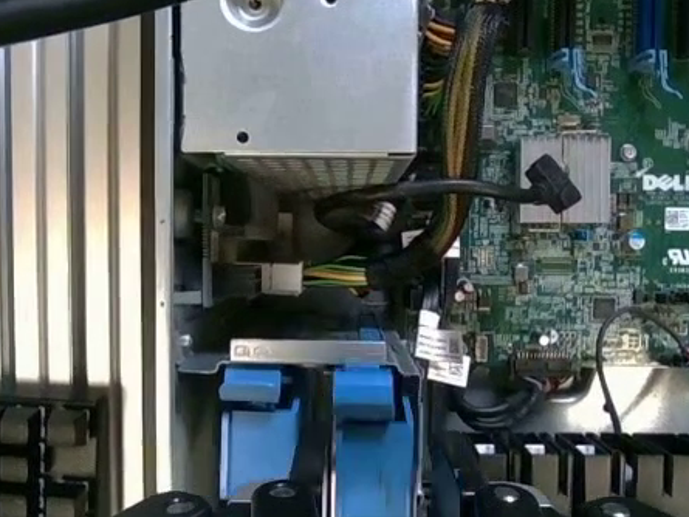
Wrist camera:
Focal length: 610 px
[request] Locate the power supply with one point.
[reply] (x=298, y=42)
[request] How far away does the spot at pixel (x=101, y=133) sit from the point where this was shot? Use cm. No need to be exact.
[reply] 33
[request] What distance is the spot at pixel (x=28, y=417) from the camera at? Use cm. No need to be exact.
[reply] 30
